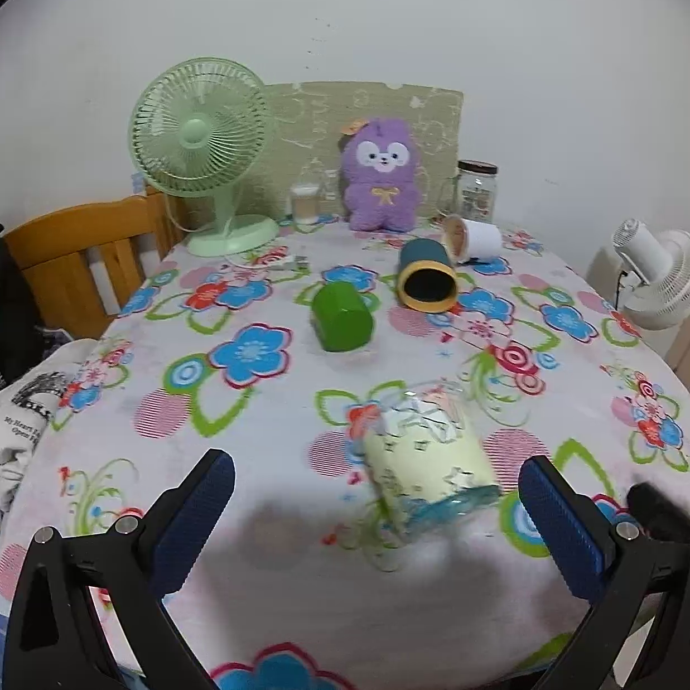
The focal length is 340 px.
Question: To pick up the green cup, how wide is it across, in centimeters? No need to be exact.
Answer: It measures about 5 cm.

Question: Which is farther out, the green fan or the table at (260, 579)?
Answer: My answer is the green fan.

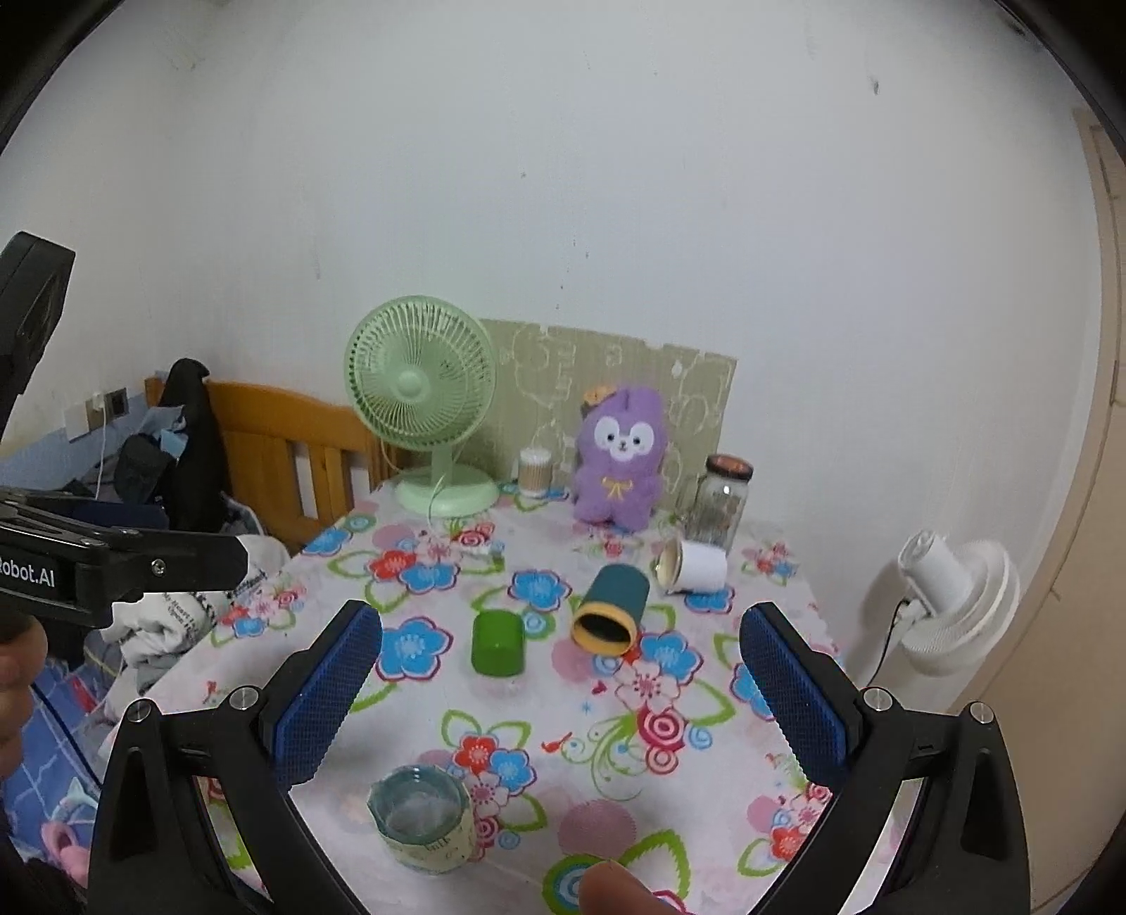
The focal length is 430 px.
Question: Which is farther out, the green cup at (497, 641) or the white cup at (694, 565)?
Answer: My answer is the white cup.

